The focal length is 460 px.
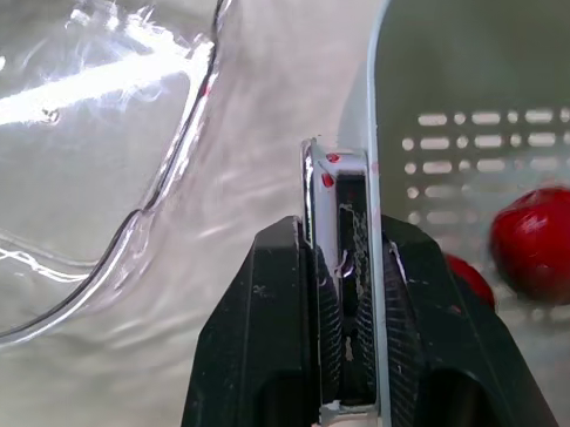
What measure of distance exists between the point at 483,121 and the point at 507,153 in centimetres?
1.3

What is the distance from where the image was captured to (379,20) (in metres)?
0.080

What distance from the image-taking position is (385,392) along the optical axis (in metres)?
0.068

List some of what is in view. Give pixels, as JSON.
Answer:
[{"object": "colander", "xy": [502, 29]}]

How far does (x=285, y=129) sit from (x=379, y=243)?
0.120 m

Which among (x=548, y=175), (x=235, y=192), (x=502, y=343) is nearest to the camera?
(x=502, y=343)

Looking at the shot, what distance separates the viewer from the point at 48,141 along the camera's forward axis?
0.185m

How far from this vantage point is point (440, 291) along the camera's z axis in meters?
0.065

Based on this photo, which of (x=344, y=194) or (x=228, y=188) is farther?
(x=228, y=188)

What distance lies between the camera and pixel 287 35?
0.194 meters

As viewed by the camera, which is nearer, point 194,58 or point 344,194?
point 344,194

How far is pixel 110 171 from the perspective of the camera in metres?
0.184

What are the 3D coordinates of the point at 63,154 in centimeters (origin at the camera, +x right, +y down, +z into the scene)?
(-8.9, -2.4, 18.4)

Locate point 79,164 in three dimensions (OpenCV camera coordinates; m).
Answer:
(-0.082, -0.019, 0.184)

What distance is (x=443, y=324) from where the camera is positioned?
0.201 feet

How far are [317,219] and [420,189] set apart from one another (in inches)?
3.16

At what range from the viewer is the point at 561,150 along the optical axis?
5.67 inches
